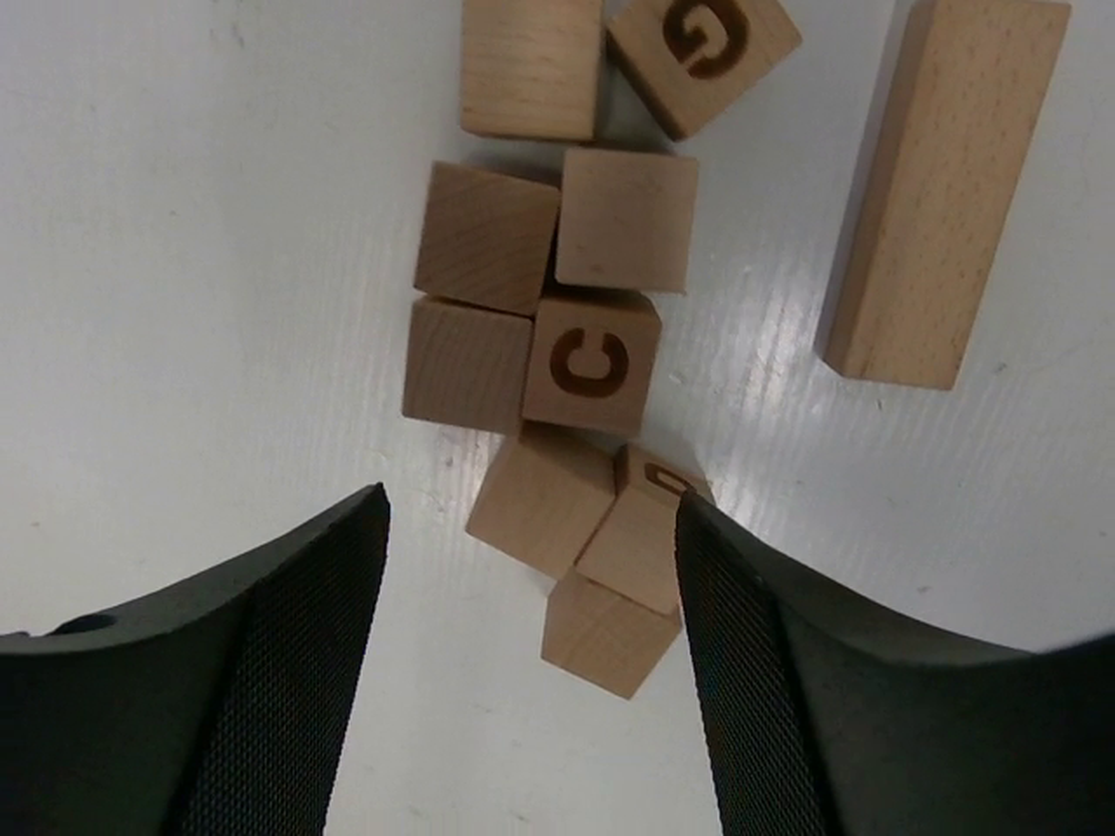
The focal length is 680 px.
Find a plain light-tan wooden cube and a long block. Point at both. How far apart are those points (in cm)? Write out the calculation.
Plain light-tan wooden cube: at (629, 201), depth ≈ 15.1 cm
Long block: at (978, 60), depth ≈ 15.1 cm
Gap in the image plane ≈ 8.5 cm
Depth gap = 15.1 − 15.1 = 0.0 cm
Total distance = √(gap in the image plane² + depth gap²) = √(8.5² + 0.0²) = 8.5 cm
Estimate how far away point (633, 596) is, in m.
0.183
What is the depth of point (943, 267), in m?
0.166
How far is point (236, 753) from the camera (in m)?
0.082
